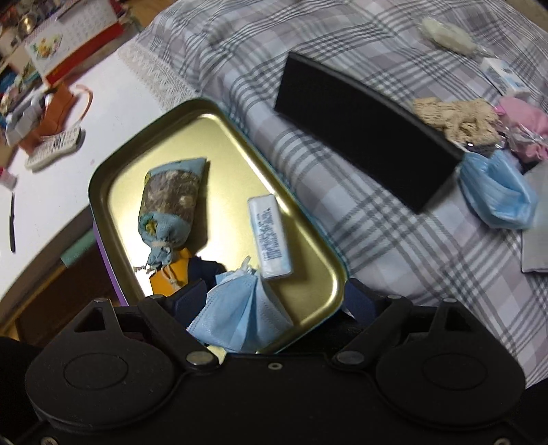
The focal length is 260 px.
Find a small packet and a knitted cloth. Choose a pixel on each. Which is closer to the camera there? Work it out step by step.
Small packet: pixel (270, 236), depth ≈ 21.8 cm
Knitted cloth: pixel (459, 120), depth ≈ 17.6 cm
Depths: 17.6 < 21.8
Closer to the camera: knitted cloth
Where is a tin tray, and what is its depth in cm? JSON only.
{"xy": [219, 144], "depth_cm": 29.4}
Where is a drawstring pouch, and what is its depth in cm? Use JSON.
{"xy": [171, 202], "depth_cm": 24.3}
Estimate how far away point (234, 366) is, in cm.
5.9
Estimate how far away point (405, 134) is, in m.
0.159
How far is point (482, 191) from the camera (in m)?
0.143
